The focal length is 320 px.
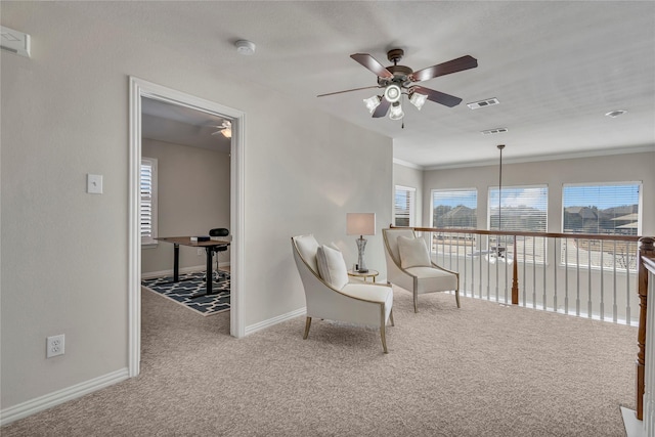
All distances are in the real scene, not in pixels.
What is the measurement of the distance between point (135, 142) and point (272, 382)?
2.00 metres

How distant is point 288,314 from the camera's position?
3576 mm

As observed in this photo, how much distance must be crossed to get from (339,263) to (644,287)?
2.14m

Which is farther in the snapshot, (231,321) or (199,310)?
(199,310)

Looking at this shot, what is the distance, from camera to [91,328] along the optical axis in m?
2.16

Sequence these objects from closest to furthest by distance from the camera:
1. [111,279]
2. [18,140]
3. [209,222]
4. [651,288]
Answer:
[651,288] < [18,140] < [111,279] < [209,222]

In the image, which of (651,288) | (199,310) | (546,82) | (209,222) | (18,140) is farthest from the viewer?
(209,222)

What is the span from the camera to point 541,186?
6.79 m

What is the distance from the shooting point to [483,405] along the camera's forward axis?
1980 millimetres

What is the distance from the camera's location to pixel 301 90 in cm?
337

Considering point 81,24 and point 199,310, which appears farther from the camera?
point 199,310

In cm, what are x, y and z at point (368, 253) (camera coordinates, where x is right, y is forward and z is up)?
(65, 500, -55)

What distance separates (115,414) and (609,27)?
401 centimetres

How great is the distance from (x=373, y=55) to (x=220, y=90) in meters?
1.40

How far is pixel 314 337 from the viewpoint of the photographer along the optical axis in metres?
3.06

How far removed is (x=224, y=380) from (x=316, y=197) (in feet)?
7.53

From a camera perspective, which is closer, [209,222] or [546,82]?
[546,82]

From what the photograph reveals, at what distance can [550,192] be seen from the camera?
6.66 metres

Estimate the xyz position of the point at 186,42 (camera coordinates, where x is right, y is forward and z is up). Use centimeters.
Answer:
(-108, 243, 135)

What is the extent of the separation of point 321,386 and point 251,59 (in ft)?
8.67

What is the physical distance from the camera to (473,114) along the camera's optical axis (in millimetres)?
4102

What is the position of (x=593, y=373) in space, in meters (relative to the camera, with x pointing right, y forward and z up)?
(2.02, 2.41, -1.17)

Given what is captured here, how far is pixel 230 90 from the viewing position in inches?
118
